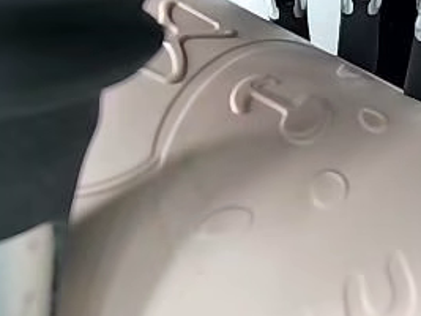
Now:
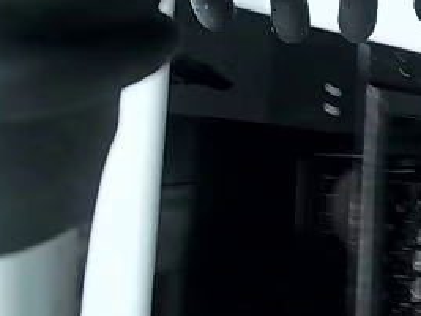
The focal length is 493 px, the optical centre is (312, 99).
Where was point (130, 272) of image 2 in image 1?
hidden
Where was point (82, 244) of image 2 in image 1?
on the gripper
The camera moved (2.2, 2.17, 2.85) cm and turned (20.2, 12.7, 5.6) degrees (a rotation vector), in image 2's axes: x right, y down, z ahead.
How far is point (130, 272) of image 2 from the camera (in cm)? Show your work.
Same point in image 1: hidden, so can't triangulate
Estimated depth: about 16.4 cm
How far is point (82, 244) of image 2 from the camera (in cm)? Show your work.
Same point in image 1: it moves with the camera, so can't triangulate
Estimated depth: about 7.5 cm
